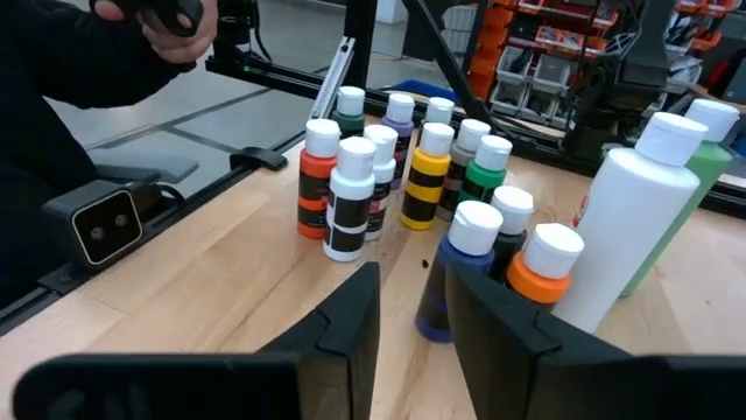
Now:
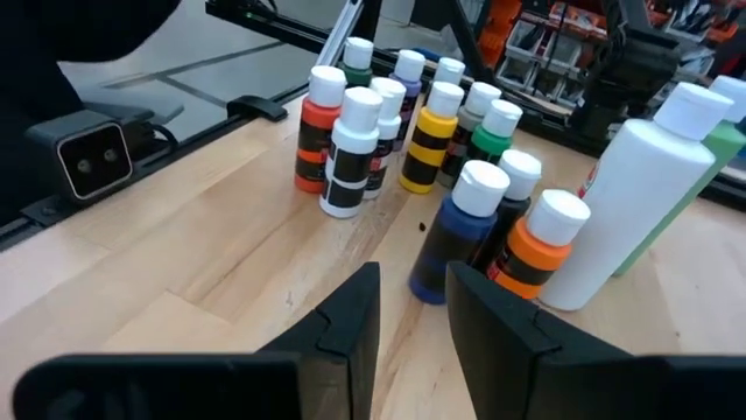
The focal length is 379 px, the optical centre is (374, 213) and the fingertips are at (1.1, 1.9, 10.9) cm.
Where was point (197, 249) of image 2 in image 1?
[207, 304]
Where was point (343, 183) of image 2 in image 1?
[344, 229]
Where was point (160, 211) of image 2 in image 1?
[170, 269]
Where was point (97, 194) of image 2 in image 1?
[109, 258]
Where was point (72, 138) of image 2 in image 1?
[85, 208]
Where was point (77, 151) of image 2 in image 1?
[90, 220]
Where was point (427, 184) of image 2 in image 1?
[427, 221]
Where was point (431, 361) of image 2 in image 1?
[443, 400]
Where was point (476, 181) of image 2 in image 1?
[470, 223]
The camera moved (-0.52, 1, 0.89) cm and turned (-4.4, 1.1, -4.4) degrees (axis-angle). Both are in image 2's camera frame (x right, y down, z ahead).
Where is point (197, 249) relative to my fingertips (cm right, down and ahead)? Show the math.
Match in image 1: (207, 304)
Lens distortion: small, but the parallax is too slight for a reliable depth
Estimated depth ≈ 24.9 cm
Right of the camera = (x - centre x) · depth / focal length = (197 - 374) · 24.9 / 379 = -11.6 cm
Down from the camera = (y - centre y) · depth / focal length = (249 - 213) · 24.9 / 379 = 2.4 cm
Offset = (right, down, depth) - fingertips = (-11.6, 2.4, 24.9) - (1.1, 1.9, 10.9) = (-12.7, 0.5, 14.0) cm
Would the fingertips close on that exact spot? no
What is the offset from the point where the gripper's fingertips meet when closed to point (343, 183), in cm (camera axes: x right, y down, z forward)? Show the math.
Match in image 1: (344, 229)
Lens distortion: small
Without the rotation = (344, 229) rotated by (4.4, -1.1, 4.4) degrees = (337, 197)
Parallax in y = 197 - 183 = 14 px
Pixels from centre = 197 - 213 = -16 px
Depth = (focal length · move down - pixels from centre · move ahead) / parallax = (379 · 1 - (-16) · 0.89) / 14 = (379 - (-14.24)) / 14 = 393.24 / 14 = 28.1 cm
Right of the camera = (x - centre x) · depth / focal length = (343 - 374) · 28.1 / 379 = -2.3 cm
Down from the camera = (y - centre y) · depth / focal length = (183 - 213) · 28.1 / 379 = -2.2 cm
Offset = (right, down, depth) - fingertips = (-2.3, -2.2, 28.1) - (1.1, 1.9, 10.9) = (-3.4, -4.1, 17.2) cm
Would the fingertips close on that exact spot? no
